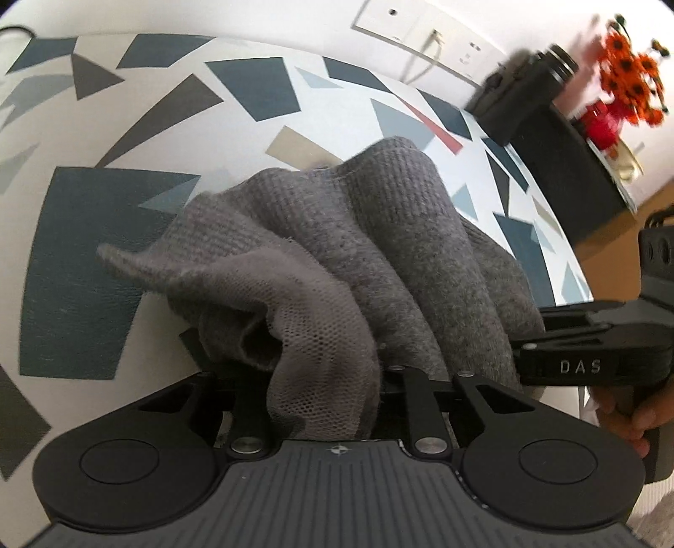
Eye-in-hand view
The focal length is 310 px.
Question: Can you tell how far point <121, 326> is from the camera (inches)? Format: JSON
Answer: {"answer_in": 5.3}

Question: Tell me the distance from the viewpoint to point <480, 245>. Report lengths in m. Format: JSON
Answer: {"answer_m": 0.190}

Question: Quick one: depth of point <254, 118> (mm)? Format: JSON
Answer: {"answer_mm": 249}

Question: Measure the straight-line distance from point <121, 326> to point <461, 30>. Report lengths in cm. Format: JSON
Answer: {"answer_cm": 59.1}

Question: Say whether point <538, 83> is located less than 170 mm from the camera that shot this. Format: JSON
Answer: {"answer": false}

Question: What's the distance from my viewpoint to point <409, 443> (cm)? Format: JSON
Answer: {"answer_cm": 6.2}

